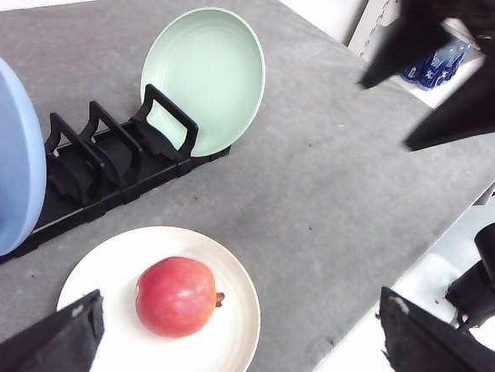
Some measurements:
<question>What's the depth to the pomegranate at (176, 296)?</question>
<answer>That's 36.6 centimeters.</answer>
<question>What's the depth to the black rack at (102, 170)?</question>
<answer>That's 44.4 centimeters.</answer>
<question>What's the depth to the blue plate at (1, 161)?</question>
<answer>That's 39.2 centimeters.</answer>
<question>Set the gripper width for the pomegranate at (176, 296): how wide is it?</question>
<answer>Just about 7.9 centimeters.</answer>
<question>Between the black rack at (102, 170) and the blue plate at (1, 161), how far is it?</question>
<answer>9.7 centimeters or so.</answer>
